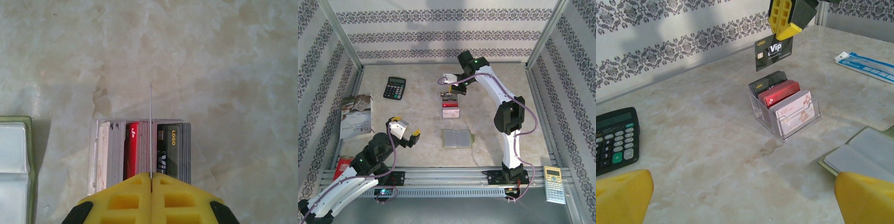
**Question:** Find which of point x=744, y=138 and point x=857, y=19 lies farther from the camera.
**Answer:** point x=857, y=19

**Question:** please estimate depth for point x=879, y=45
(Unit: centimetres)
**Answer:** 59.9 cm

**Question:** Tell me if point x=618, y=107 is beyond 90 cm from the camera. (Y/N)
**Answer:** N

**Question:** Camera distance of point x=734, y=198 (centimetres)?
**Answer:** 28.3 cm

